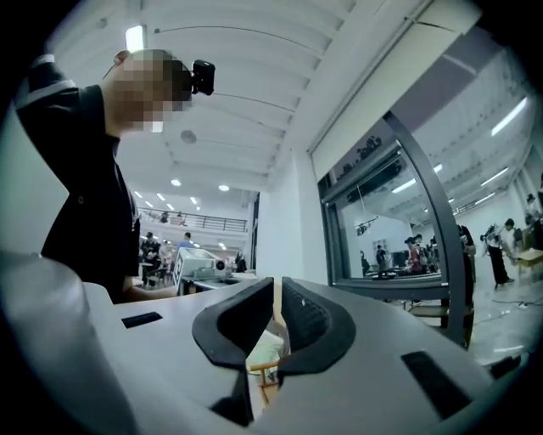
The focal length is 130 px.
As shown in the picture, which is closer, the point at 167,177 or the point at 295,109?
the point at 295,109

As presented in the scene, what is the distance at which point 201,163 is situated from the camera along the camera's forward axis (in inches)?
81.71

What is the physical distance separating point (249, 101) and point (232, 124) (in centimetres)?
39.1

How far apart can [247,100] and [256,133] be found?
1.571ft

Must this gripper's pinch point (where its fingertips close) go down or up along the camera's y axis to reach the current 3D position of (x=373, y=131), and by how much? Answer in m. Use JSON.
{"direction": "up", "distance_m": 0.655}

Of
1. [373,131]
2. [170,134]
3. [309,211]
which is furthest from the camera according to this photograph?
[170,134]

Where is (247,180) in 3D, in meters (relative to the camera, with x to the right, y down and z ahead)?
(-0.541, -0.669, 2.344)

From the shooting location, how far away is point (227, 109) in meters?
1.213

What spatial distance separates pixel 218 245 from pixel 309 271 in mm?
5363

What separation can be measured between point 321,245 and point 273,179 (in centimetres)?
150.7

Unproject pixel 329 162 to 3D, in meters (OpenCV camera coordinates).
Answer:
(0.517, -0.510, 1.125)

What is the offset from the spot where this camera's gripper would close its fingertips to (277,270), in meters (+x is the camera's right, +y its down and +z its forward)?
(0.022, 0.642, 1.439)

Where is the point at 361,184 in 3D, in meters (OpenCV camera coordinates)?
(0.650, -0.234, 0.846)

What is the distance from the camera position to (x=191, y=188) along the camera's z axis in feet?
15.102

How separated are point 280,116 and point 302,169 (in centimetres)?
75.0

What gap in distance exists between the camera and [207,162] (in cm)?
207.4

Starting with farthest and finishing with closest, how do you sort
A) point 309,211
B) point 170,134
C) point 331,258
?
point 170,134, point 309,211, point 331,258

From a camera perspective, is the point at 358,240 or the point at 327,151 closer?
the point at 358,240

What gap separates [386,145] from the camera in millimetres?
602

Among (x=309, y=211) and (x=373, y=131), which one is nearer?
(x=373, y=131)

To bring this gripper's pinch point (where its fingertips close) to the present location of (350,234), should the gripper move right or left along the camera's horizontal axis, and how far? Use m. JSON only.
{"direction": "right", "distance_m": 0.625}

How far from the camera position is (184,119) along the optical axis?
123.1cm

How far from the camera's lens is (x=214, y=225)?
570.4 cm

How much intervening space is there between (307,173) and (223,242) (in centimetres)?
526.4

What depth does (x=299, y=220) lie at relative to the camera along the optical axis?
45.54 inches

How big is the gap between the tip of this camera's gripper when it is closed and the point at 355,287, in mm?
978

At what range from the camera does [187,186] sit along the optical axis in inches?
179.44
